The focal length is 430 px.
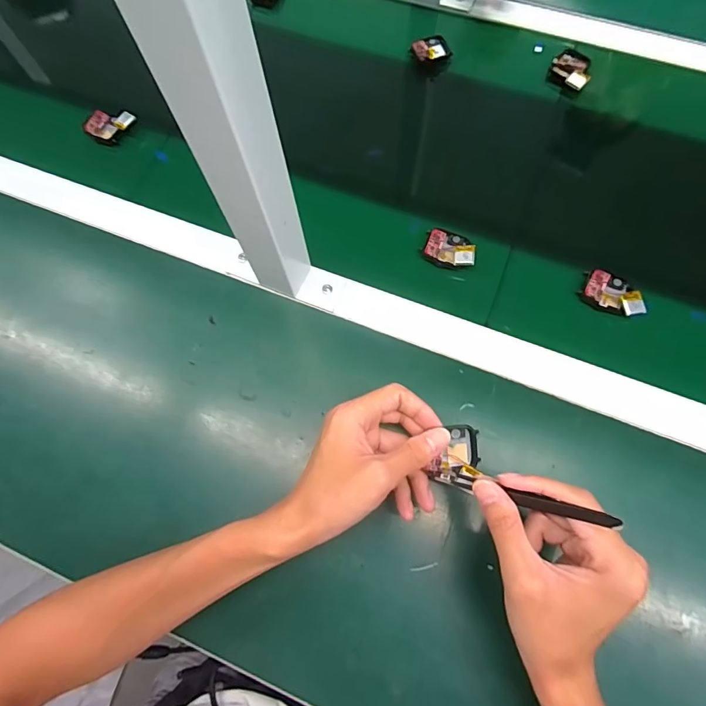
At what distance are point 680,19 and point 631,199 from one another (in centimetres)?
79.8

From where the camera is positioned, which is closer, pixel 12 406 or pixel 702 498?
pixel 702 498

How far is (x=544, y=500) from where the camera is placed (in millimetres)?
276

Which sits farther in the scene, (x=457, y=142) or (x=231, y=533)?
(x=457, y=142)

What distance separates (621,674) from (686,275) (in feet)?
3.961

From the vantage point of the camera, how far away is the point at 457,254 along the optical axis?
0.422 metres

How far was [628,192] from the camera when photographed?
1244mm

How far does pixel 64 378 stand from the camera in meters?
0.407

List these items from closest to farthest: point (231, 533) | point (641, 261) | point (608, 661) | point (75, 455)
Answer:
point (231, 533)
point (608, 661)
point (75, 455)
point (641, 261)

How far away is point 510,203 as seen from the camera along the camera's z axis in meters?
1.447

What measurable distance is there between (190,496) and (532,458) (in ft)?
0.988

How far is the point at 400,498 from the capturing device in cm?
32.6

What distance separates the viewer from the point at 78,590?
0.304m

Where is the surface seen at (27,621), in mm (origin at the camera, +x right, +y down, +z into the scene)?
(-222, 183, 292)

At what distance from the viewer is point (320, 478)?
0.297m

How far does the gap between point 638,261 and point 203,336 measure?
1.344m

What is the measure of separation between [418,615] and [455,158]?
1.409 meters

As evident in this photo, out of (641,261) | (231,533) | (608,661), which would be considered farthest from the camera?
(641,261)

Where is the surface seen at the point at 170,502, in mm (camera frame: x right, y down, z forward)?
(-160, 130, 374)

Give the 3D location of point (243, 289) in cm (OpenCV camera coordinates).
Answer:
(-11.0, -6.3, 43.0)

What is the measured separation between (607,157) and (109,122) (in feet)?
4.175

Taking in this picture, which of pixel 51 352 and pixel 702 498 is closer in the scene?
pixel 702 498

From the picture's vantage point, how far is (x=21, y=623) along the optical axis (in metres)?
0.293
